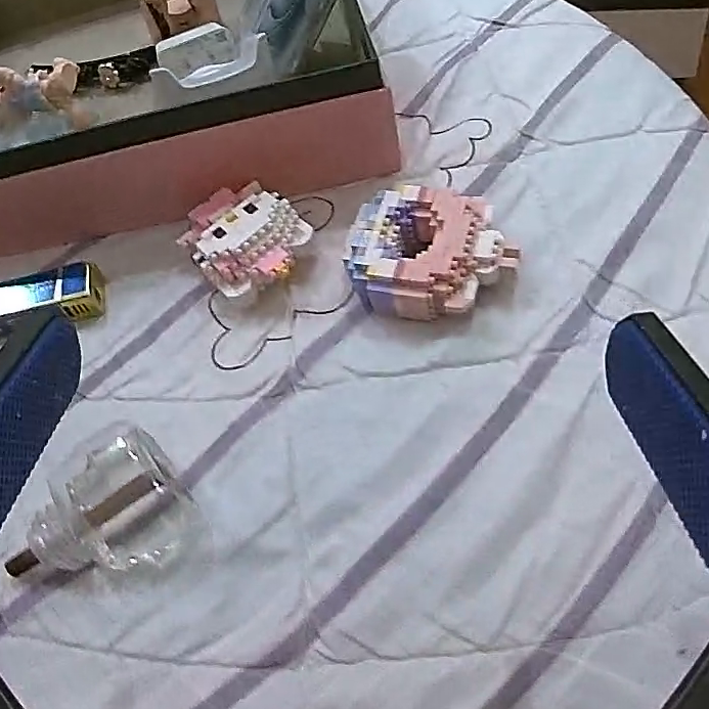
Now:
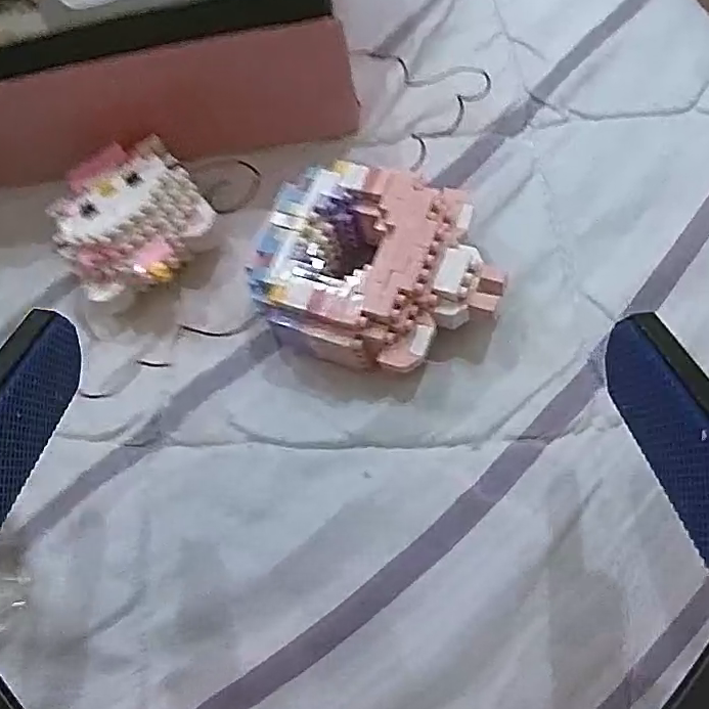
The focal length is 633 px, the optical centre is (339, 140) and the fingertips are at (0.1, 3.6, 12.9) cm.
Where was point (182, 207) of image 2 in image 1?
[289, 225]
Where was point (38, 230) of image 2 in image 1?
[161, 260]
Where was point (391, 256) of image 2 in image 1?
[444, 238]
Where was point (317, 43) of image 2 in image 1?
[372, 108]
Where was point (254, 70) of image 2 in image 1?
[322, 131]
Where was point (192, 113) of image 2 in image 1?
[281, 162]
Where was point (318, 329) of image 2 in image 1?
[402, 289]
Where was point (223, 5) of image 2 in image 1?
[295, 84]
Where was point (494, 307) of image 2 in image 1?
[515, 266]
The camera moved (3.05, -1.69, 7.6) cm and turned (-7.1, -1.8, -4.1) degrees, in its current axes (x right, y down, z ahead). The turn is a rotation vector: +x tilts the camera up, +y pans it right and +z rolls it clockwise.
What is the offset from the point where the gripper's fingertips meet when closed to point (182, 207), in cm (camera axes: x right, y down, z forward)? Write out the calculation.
Match in image 1: (289, 225)
Lens distortion: small
Without the rotation = (289, 225) rotated by (7.1, 1.8, 4.1) degrees = (306, 143)
Disparity in x = 306 − 182 = 124 px
Pixels from centre = 306 − 339 = -33 px
Depth = (focal length × move right − pixels from centre × move ahead) ÷ disparity = (633 × 3.05 − (-33) × 7.6) ÷ 124 = (1930.65 − (-250.8)) ÷ 124 = 2181.45 ÷ 124 = 17.6 cm
Right of the camera = (x − centre x) × depth ÷ focal length = (182 − 339) × 17.6 ÷ 633 = -4.4 cm
Down from the camera = (y − centre y) × depth ÷ focal length = (207 − 140) × 17.6 ÷ 633 = 1.9 cm
Offset = (right, down, depth) − fingertips = (-4.4, 1.9, 17.6) − (0.1, 3.6, 12.9) = (-4.5, -1.7, 4.7) cm
Between the fingers? no
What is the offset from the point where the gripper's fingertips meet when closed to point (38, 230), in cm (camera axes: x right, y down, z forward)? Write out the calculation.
Match in image 1: (161, 260)
Lens distortion: too large to triangulate
Depth by eye ≈ 19.6 cm
Right of the camera ≈ -10.2 cm
Down from the camera ≈ 3.1 cm
Offset = (right, down, depth) − fingertips = (-10.2, 3.1, 19.6) − (0.1, 3.6, 12.9) = (-10.3, -0.5, 6.7) cm
Between the fingers? no
